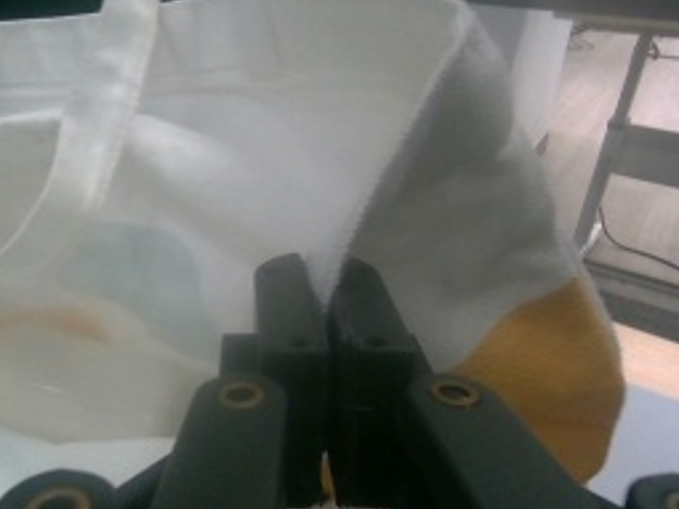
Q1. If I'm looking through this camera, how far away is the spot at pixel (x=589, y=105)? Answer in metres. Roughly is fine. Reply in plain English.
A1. From where the picture was taken, the spot at pixel (x=589, y=105) is about 2.89 metres away.

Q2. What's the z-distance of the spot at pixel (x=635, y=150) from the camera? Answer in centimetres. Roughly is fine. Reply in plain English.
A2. In this image, the depth of the spot at pixel (x=635, y=150) is roughly 166 centimetres.

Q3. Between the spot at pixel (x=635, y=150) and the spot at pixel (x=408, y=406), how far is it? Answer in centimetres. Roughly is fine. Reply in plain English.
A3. The direct distance between the spot at pixel (x=408, y=406) and the spot at pixel (x=635, y=150) works out to 179 centimetres.

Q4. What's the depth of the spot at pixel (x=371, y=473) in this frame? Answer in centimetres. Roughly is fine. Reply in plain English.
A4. In camera coordinates, the spot at pixel (x=371, y=473) has a depth of 8 centimetres.

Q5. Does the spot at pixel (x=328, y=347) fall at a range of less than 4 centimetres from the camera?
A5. No.

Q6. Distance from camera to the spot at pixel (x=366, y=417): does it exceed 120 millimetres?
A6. No.

